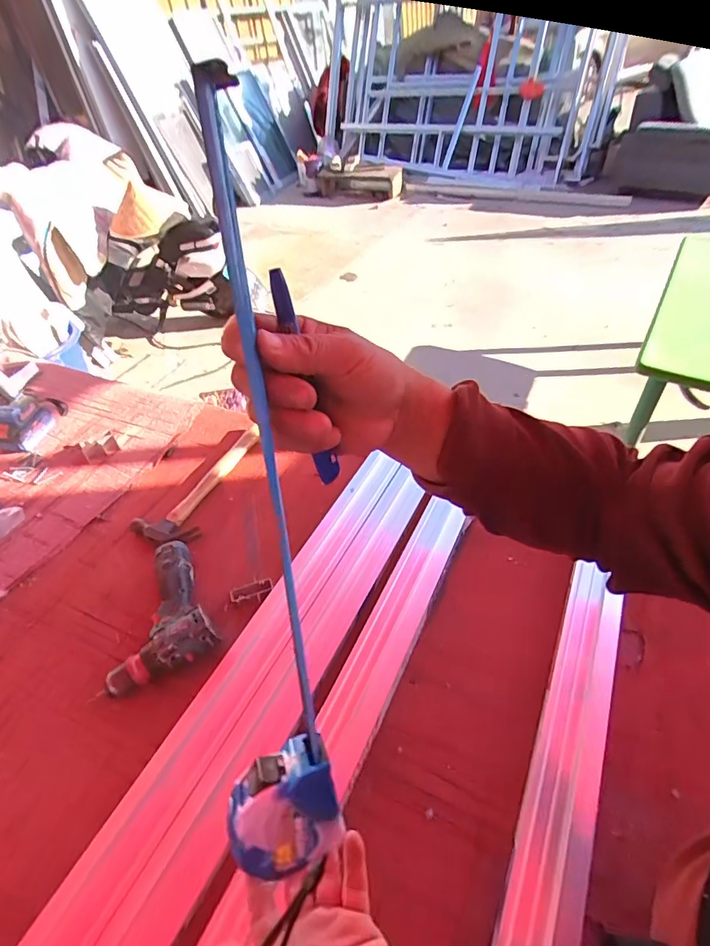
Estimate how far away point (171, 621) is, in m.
0.698
